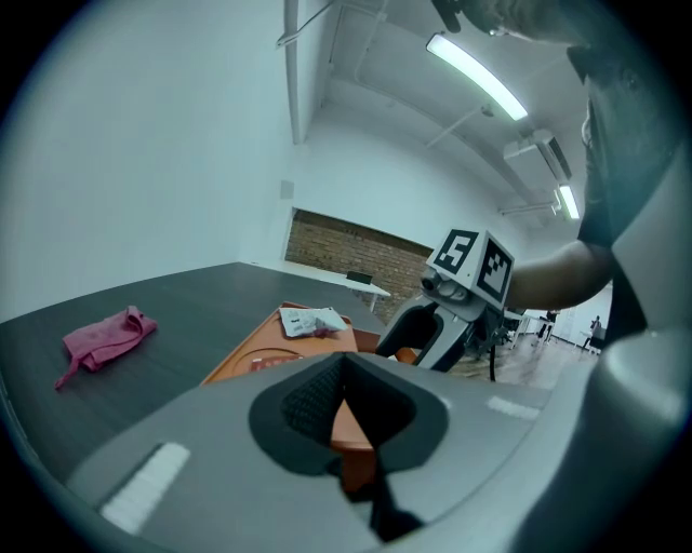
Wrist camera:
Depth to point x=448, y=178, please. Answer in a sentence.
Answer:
From the lens, point x=448, y=178 is about 202.4 cm away.
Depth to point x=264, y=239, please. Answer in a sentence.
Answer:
From the lens, point x=264, y=239 is about 147.3 cm away.
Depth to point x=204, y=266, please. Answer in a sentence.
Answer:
From the lens, point x=204, y=266 is about 64.1 cm away.
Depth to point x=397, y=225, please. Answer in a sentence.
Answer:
From the lens, point x=397, y=225 is about 197.4 cm away.
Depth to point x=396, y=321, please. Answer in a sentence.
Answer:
From the lens, point x=396, y=321 is about 21.9 cm away.
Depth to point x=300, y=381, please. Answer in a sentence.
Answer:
From the lens, point x=300, y=381 is about 6.7 cm away.
